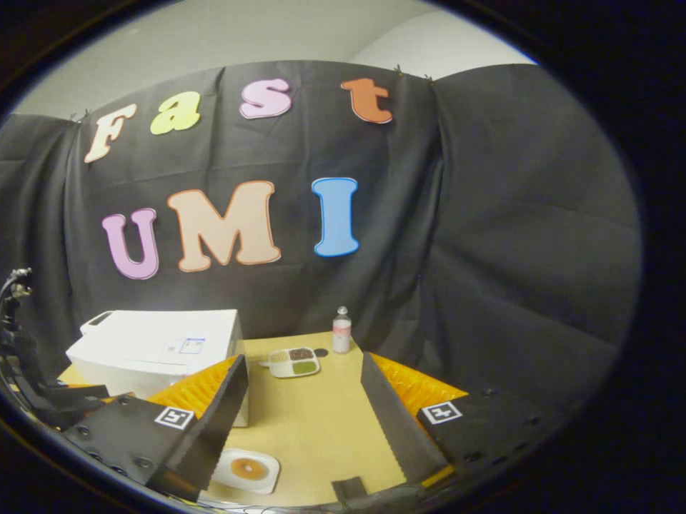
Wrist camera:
Query: How far back is pixel 444,359 relative to pixel 230,288, as seen by the camera?
Result: 10.7 cm
Query: Tell me the distance from the viewpoint to pixel 270,223.
Result: 68.2 cm
Query: How far away does the bottle seen at 342,330 sit from the point where this was shot?
Result: 68.3 cm
Query: From the camera's point of view, which is nearer: the table seen at 308,420 or the microwave seen at 158,349?
Result: The microwave
Query: Does pixel 381,100 sit beyond the 39 cm mark from the camera?
Result: Yes
